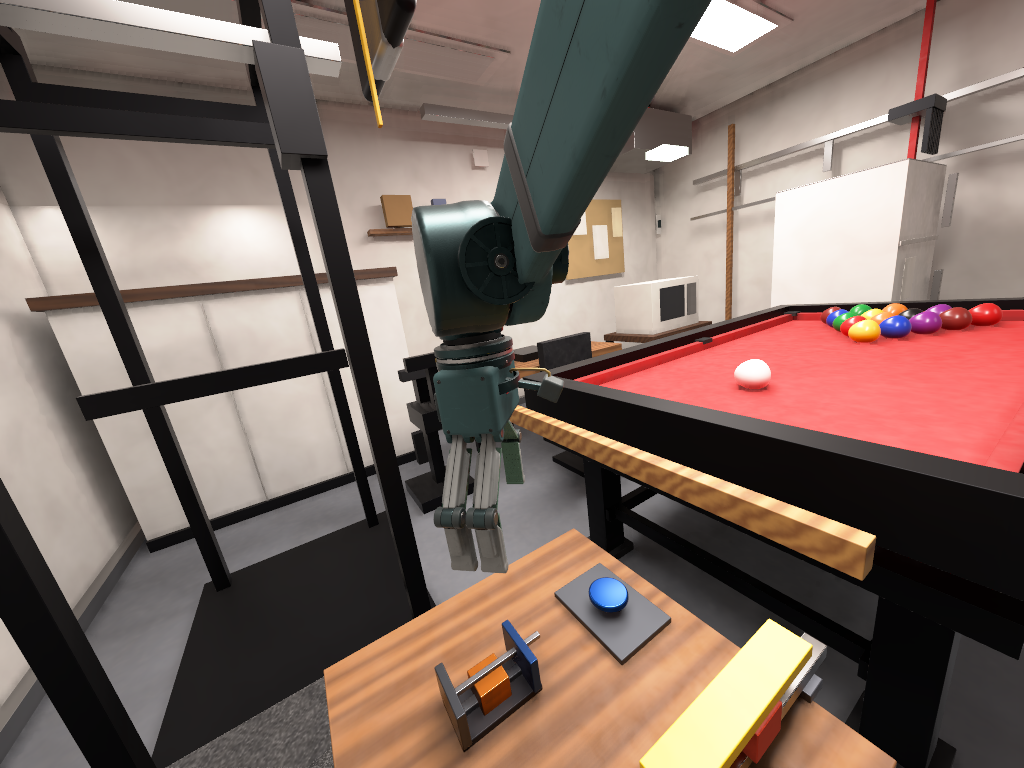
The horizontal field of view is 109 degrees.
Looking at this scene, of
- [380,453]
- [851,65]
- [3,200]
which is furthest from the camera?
[851,65]

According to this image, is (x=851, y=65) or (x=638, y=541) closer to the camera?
(x=638, y=541)

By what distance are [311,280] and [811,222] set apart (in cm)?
340.5

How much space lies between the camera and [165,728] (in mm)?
1240

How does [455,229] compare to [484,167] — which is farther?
[484,167]

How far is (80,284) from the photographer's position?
7.899 ft

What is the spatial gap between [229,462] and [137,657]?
3.869 feet

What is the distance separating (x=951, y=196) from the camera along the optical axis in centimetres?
257.3

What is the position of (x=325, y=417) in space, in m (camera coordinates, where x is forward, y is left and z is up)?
(2.797, 1.433, -0.257)

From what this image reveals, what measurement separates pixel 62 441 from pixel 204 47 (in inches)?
99.88

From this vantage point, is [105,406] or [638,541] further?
[638,541]

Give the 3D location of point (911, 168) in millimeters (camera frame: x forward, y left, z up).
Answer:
(2266, -2486, 1341)

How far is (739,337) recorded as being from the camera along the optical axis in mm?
2313

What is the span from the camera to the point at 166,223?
101.48 inches

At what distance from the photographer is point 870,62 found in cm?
312.0

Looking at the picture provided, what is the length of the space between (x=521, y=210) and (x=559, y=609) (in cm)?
74.8

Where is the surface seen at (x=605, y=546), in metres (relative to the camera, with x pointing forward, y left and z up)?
(1.768, -0.454, -0.789)

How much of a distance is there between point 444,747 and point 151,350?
2.813 meters

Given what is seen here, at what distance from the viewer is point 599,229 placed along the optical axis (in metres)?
4.534

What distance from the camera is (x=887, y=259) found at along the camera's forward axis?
240.4 cm

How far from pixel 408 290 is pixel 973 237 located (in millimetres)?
4709

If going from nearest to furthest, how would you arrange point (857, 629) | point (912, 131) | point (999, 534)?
point (999, 534), point (857, 629), point (912, 131)

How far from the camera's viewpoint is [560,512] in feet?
7.202
